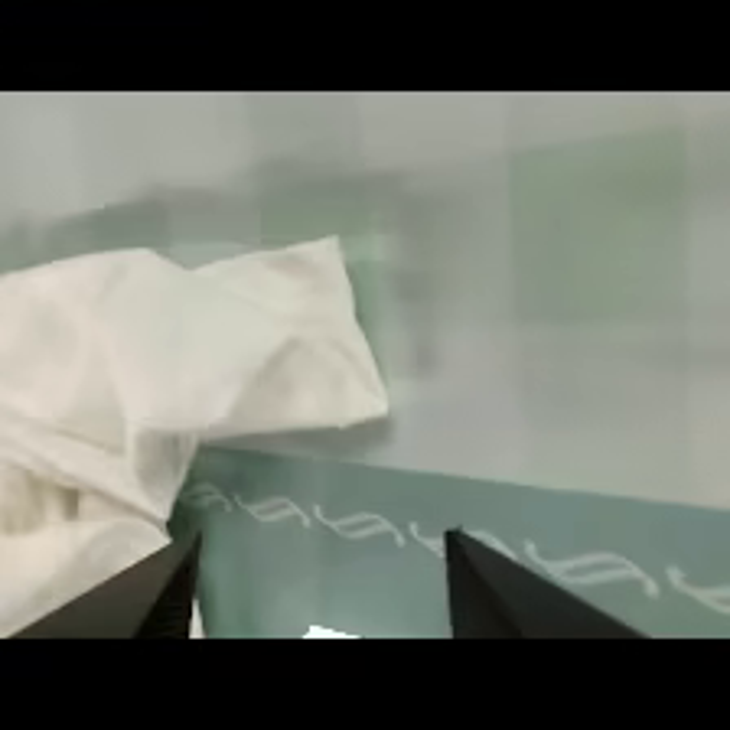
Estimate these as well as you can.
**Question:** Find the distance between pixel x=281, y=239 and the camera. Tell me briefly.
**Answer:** Close to 23.4cm.

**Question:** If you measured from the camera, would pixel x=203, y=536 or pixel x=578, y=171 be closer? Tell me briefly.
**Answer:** Pixel x=578, y=171 sits closer.

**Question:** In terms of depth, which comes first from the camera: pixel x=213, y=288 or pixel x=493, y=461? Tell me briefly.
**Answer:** Looks like pixel x=493, y=461.

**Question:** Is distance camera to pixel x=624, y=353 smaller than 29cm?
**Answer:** Yes.

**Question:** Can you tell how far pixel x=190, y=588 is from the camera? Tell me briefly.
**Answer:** The camera is 18.2cm from pixel x=190, y=588.

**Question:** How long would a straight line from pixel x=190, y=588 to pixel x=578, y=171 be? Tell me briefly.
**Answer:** roughly 13.6cm

